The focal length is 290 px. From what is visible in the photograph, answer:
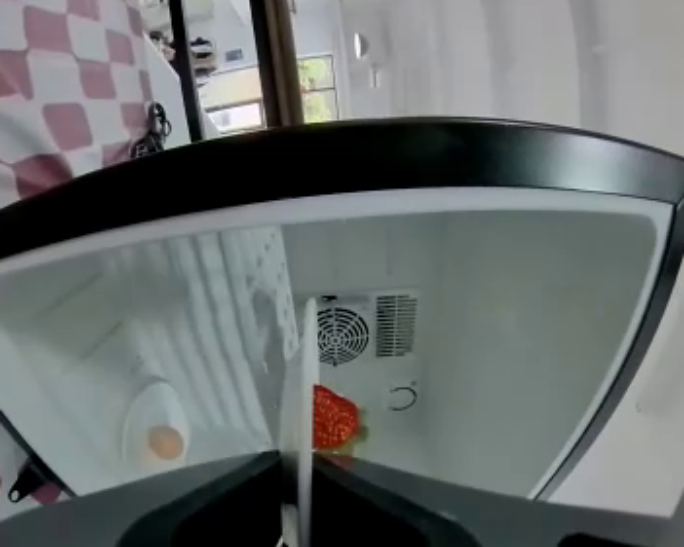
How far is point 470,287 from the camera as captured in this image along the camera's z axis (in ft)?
0.94

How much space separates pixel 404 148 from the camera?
8.5 cm

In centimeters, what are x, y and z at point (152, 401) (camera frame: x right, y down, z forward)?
(-23.4, 15.9, 29.7)

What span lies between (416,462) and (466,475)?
0.307 feet

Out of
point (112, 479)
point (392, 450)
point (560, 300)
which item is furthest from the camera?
point (392, 450)

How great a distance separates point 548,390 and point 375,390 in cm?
25.1

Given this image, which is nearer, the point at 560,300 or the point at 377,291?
the point at 560,300

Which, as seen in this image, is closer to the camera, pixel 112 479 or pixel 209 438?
pixel 112 479

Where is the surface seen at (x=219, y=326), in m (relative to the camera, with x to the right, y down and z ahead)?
(-0.153, 0.064, 0.341)

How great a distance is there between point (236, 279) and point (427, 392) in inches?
11.80

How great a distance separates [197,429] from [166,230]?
440 mm

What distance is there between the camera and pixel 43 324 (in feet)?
0.57

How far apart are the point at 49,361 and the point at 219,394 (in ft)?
0.81

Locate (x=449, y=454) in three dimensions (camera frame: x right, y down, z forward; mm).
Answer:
(140, 218, 319)

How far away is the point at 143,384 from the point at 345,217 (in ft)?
1.16

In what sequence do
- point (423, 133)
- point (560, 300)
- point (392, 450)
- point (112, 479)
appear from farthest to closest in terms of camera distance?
point (392, 450), point (112, 479), point (560, 300), point (423, 133)

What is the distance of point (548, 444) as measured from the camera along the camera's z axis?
16.9cm

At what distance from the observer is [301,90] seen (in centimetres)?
58.0

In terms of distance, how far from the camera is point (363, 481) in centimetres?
7.3

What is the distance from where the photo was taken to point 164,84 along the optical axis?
1.718 ft

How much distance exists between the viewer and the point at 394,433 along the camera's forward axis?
400 mm

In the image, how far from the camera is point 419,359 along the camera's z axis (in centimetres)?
37.5
